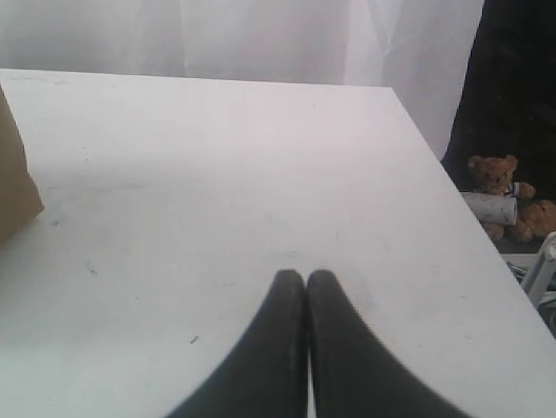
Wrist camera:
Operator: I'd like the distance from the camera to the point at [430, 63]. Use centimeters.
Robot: 77.4 centimeters
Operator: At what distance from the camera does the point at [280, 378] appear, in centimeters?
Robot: 7.7 centimeters
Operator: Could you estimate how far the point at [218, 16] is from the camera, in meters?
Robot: 0.741 meters
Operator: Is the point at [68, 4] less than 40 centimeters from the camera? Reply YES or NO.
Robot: NO
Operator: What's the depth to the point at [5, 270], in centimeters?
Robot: 40.3 centimeters
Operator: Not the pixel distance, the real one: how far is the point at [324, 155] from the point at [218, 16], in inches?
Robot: 12.0 inches
